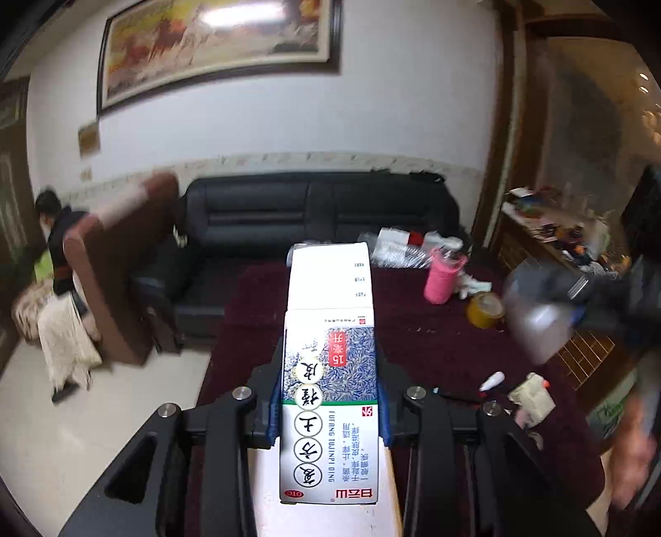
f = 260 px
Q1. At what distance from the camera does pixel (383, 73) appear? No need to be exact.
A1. Roughly 128 cm.

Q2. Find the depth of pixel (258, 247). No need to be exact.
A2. Roughly 148 cm.

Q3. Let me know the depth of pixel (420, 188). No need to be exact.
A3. Roughly 154 cm.

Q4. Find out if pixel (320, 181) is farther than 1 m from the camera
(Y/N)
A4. Y.

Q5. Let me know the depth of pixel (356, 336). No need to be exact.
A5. Roughly 10 cm.

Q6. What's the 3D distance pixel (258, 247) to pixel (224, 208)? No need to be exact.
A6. Roughly 33 cm.

